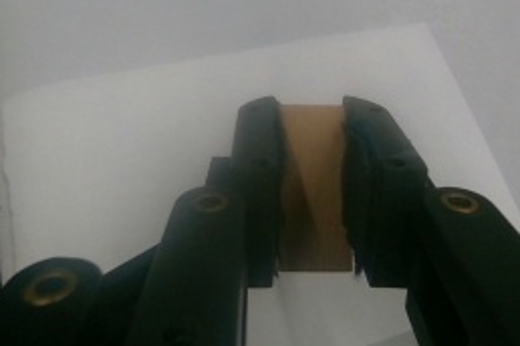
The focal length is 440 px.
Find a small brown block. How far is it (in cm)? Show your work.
Location: (313, 244)
Endpoints: (316, 107), (316, 270)
Size in the image = 270 − 107 = 163 px
Real size ≈ 3.6 cm
Depth = focal length × real size / size in the image = 440 × 3.6 / 163 = 9.7 cm
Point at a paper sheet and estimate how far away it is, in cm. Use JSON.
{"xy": [115, 137], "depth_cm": 13.5}
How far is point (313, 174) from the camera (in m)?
0.097
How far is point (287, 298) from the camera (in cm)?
12.2
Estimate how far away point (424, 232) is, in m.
0.072
